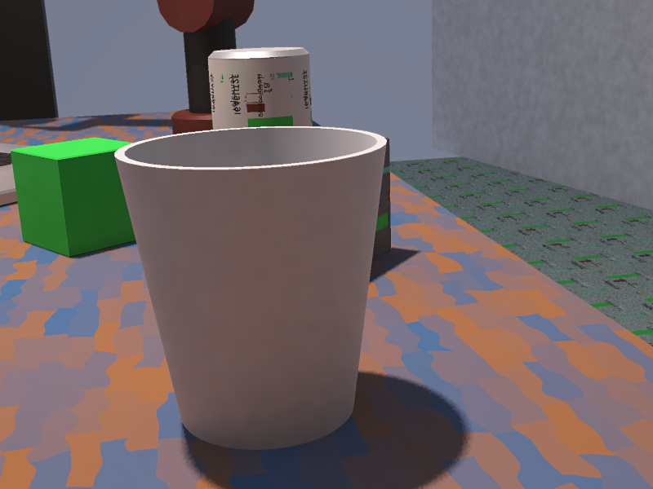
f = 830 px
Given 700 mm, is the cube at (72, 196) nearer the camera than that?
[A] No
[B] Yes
[B]
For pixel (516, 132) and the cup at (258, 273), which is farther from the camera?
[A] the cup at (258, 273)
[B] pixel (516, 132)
[B]
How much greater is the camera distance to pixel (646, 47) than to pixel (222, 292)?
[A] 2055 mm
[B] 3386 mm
[B]
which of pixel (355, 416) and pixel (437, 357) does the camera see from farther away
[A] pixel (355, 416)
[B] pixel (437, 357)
[B]
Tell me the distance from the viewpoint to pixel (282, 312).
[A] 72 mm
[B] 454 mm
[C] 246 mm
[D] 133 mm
[C]
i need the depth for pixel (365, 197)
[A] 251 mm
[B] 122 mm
[A]
